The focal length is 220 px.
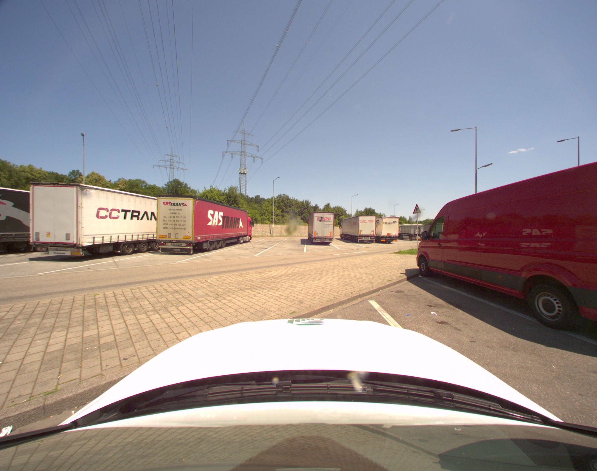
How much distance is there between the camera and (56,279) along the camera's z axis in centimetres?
776

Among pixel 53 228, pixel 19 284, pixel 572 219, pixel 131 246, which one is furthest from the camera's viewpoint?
pixel 131 246

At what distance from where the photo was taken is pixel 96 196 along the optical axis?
40.1 ft

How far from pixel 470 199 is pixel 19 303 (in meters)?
10.1

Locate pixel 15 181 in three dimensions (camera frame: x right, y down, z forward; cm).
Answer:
(-9260, -1668, 7211)

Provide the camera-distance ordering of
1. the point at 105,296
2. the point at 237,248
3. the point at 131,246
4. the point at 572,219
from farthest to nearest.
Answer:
the point at 237,248 > the point at 131,246 > the point at 105,296 > the point at 572,219

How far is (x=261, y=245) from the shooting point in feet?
81.2

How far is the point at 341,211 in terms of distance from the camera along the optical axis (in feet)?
233

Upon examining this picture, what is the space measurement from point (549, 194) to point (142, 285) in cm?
940

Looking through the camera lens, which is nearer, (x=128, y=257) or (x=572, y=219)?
(x=572, y=219)

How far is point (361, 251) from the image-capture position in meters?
18.6

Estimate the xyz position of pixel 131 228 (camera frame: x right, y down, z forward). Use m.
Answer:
(-11.28, -0.40, 14.76)

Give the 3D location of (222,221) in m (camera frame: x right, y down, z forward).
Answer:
(-7.23, -1.12, 20.12)

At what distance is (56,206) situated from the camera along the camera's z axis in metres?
11.4

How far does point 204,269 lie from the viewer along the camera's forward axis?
985 cm

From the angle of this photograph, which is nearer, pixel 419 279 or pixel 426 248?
pixel 419 279

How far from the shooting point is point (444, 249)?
6.64 m

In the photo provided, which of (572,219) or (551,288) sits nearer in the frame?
(572,219)

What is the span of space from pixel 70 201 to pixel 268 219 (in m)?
40.5

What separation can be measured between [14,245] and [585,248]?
26143 mm

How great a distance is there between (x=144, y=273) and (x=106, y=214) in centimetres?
723

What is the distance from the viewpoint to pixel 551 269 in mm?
3533

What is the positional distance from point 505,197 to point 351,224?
32.2 metres
